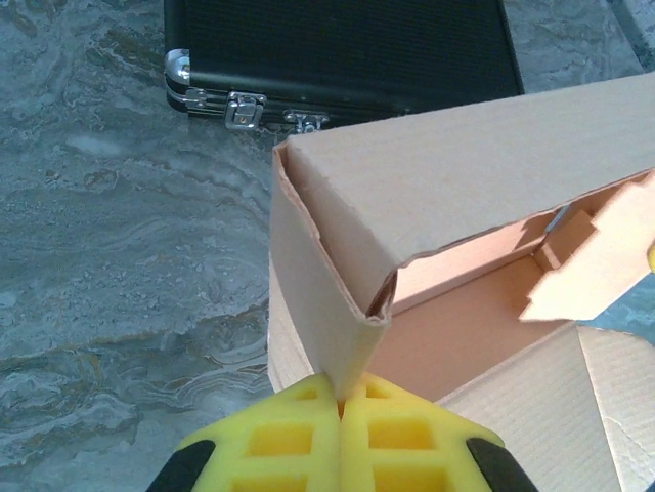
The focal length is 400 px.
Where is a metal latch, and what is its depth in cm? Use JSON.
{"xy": [244, 110], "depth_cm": 28.3}
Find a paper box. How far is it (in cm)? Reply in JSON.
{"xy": [428, 272], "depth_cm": 15.6}
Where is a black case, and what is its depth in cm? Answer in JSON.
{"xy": [310, 66], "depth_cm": 28.2}
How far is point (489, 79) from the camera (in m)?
0.34
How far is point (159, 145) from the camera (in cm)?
29.6
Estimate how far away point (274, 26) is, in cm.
27.8
